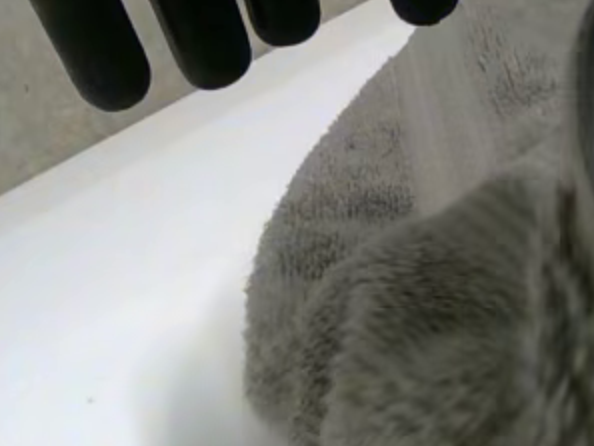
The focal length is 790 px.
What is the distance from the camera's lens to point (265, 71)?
624 millimetres

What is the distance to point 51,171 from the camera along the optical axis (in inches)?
26.23

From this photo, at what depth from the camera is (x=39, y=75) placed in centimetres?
66.0

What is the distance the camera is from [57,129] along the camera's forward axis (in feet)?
2.22

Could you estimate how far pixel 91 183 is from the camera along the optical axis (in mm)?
561

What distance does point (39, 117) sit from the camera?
2.199 ft

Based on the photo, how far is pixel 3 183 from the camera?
2.227ft
